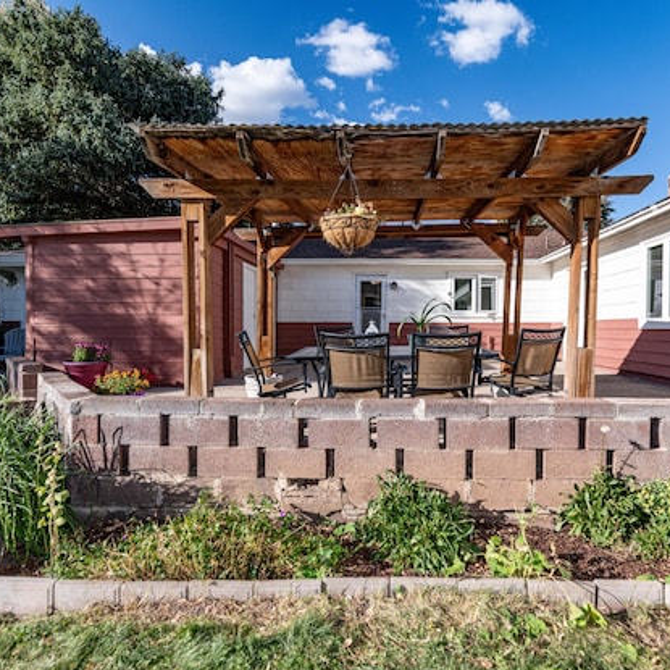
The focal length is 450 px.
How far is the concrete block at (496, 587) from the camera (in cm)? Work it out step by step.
Edge pixels: (457, 584), (525, 587)
Physical span ≈ 31.2 cm
Span in pixels = √((525 − 457)² + (587 − 584)²) = 68 px
Depth = focal length × physical span / span in pixels = 450 × 31.2 / 68 = 206.5 cm
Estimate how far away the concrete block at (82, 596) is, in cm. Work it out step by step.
Edge pixels: (53, 596), (118, 596)
Physical span ≈ 29.7 cm
Span in pixels = 118 − 53 = 65 px
Depth = focal length × physical span / span in pixels = 450 × 29.7 / 65 = 205.6 cm
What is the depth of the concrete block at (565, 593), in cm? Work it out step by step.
Edge pixels: (526, 589), (595, 594)
Physical span ≈ 31.0 cm
Span in pixels = √((595 − 526)² + (594 − 589)²) = 69 px
Depth = focal length × physical span / span in pixels = 450 × 31.0 / 69 = 202.2 cm
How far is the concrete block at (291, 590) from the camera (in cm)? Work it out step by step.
Edge pixels: (254, 590), (321, 588)
Physical span ≈ 30.8 cm
Span in pixels = √((321 − 254)² + (590 − 588)²) = 67 px
Depth = focal length × physical span / span in pixels = 450 × 30.8 / 67 = 206.9 cm
